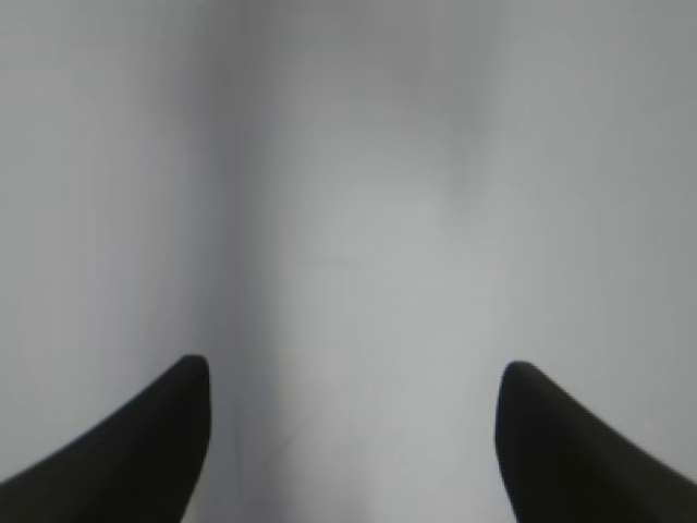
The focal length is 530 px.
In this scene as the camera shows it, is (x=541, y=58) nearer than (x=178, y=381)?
No

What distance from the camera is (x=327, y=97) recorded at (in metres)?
0.27

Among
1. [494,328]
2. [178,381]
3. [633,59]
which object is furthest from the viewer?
[494,328]

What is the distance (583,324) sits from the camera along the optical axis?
289 mm

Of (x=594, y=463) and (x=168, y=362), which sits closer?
(x=594, y=463)

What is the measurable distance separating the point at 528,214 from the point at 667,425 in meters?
0.14

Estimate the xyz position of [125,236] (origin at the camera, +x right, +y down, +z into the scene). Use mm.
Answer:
(-123, -4, 298)

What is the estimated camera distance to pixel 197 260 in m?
0.30

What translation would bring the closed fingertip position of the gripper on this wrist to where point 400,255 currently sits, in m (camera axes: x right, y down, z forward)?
(0.026, -0.025, 0.169)

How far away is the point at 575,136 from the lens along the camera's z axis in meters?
0.27

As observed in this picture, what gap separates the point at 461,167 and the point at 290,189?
0.09m

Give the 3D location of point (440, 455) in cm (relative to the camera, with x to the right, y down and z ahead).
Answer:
(5.3, 12.3, 31.3)

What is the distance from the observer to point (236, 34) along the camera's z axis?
0.27 meters

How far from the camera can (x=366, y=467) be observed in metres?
0.32

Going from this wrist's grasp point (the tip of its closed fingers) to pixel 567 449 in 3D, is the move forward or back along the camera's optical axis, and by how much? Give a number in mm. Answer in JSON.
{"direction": "back", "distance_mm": 33}

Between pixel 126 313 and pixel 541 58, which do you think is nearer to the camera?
pixel 541 58

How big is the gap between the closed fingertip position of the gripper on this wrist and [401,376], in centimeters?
19.1

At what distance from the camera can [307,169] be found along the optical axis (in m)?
0.28

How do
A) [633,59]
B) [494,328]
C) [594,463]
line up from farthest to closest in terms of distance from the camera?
1. [494,328]
2. [633,59]
3. [594,463]

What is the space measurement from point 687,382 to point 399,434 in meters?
0.16

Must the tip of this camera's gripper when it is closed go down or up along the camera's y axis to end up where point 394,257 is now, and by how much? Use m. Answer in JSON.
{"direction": "up", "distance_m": 0.024}

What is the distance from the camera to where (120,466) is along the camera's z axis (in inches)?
3.02

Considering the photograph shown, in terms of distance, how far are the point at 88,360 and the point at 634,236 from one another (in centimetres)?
31.0

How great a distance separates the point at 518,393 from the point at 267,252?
205mm

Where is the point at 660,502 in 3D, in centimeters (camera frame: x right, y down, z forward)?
(4.0, 3.4, 7.0)

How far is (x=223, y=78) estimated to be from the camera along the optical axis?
10.86 inches

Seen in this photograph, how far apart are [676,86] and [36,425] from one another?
0.40 metres
